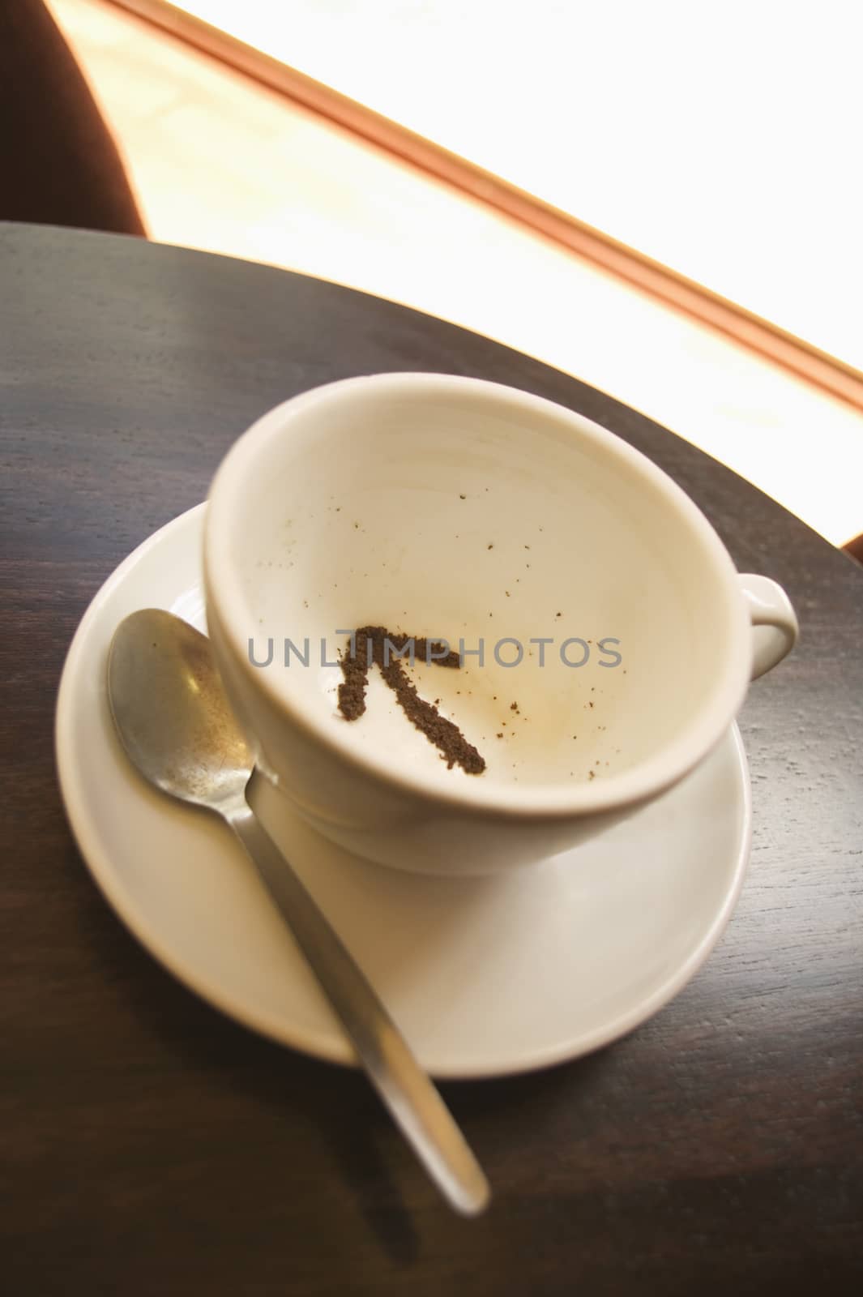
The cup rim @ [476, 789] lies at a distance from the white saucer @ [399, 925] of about 5 centimeters.
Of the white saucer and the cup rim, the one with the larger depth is the white saucer.
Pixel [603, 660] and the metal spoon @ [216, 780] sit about 9 centimeters from each other.
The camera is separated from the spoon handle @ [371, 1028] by 21 centimeters.
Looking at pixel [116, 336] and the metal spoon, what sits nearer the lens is the metal spoon.
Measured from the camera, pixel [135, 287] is 36 centimeters away.
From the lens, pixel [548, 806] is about 21 centimeters away.
